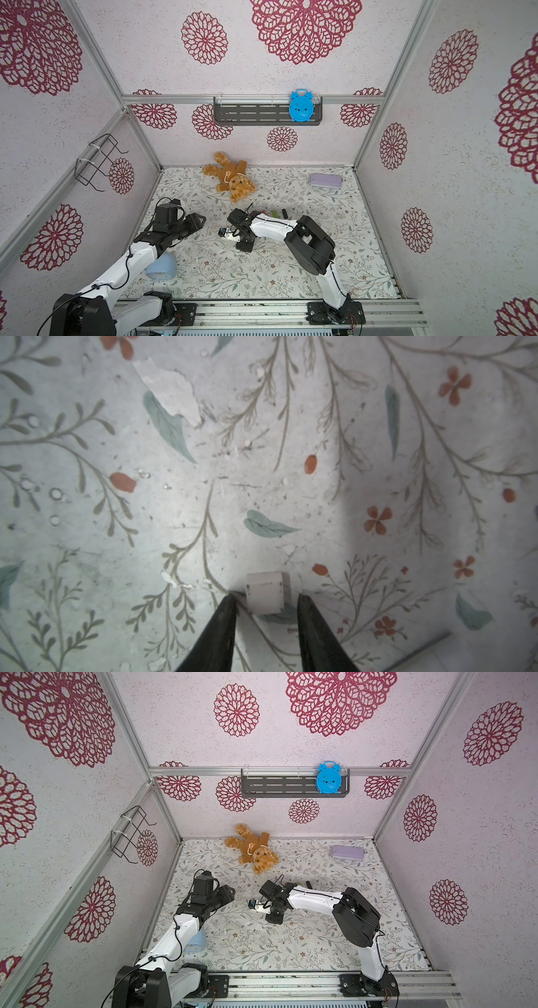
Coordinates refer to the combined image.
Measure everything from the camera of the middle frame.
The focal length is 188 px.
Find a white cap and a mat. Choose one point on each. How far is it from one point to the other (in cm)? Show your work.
White cap: pixel (263, 591), depth ≈ 9.1 cm
Mat: pixel (261, 467), depth ≈ 8.5 cm
Difference in the image plane ≈ 5.5 cm
Depth difference = 9.1 - 8.5 = 0.6 cm
Total distance = √(difference in the image plane² + depth difference²) = √(5.5² + 0.6²) = 5.5 cm
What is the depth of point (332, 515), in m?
0.090
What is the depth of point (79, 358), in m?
0.075
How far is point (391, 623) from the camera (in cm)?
10.2
